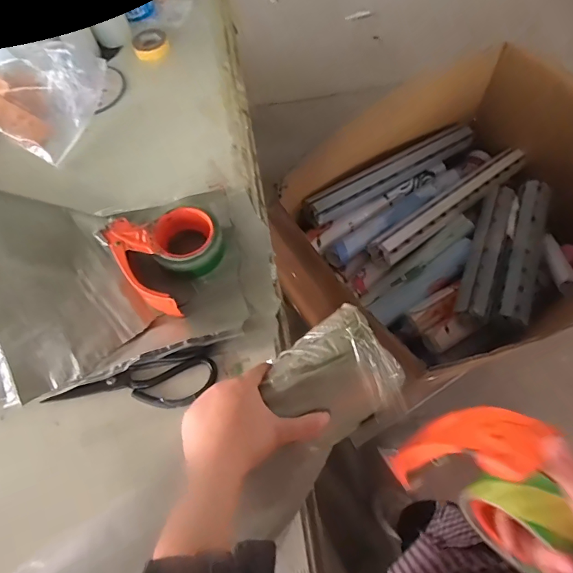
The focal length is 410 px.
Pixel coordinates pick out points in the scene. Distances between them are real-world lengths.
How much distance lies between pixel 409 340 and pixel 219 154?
0.666 m

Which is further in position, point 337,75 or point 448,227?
point 337,75

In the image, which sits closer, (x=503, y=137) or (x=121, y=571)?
(x=121, y=571)

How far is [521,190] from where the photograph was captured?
3.730ft

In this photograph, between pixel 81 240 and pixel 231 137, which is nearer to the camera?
pixel 81 240

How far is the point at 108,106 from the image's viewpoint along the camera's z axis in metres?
0.736

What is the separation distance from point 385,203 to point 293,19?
172.3 centimetres

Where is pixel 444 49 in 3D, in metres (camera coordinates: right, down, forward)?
(0.732, -1.102, 1.918)

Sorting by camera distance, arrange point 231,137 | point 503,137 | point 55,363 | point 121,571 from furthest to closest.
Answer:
point 503,137 > point 231,137 > point 55,363 > point 121,571

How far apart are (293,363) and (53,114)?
0.630m

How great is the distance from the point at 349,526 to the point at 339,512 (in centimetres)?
4.4

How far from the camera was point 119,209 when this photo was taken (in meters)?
0.633

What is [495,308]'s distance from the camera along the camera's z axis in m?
0.969

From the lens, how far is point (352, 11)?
2.193 metres

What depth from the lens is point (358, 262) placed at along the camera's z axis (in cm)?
113.3

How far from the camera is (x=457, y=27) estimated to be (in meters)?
1.838

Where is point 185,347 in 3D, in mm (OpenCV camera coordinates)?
(-120, 73, 493)

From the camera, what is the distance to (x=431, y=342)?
1.005 metres

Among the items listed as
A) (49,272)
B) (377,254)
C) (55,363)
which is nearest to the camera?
(55,363)

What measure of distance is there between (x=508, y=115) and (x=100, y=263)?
1283 millimetres

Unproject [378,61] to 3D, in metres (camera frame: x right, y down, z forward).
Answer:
(0.484, -1.179, 2.165)

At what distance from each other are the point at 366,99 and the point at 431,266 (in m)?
1.323

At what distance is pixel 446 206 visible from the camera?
1.162 meters
